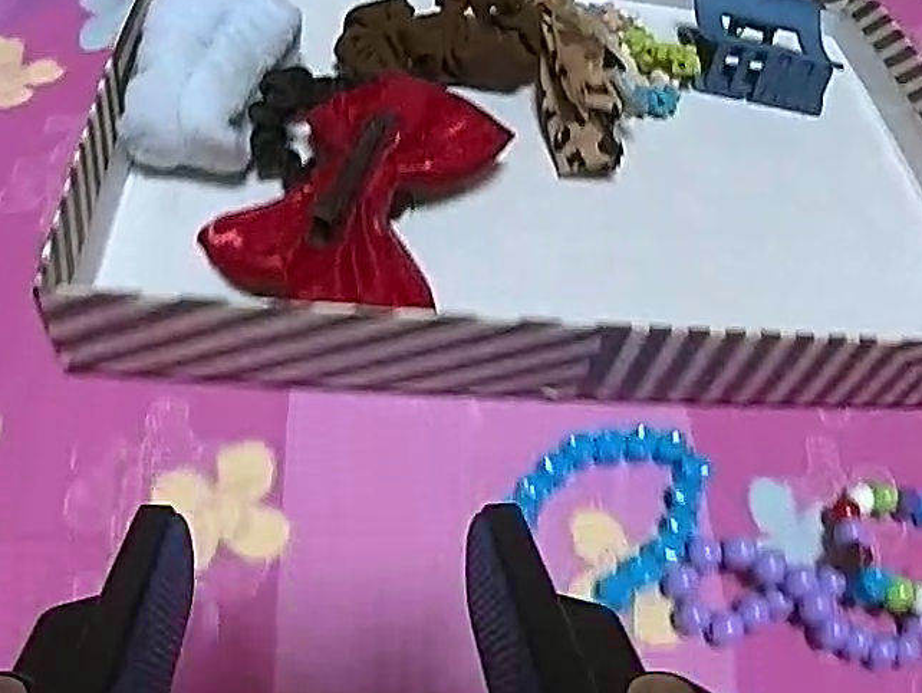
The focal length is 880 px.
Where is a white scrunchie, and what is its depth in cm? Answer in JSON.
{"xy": [197, 65], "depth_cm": 27.4}
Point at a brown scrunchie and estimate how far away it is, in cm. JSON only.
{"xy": [448, 29], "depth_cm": 31.9}
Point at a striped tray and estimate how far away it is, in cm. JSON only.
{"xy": [477, 352], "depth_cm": 22.4}
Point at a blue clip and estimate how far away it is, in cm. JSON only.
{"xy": [764, 51], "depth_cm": 31.8}
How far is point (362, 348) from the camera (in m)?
0.225
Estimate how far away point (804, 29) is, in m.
0.337
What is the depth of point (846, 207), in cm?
30.0
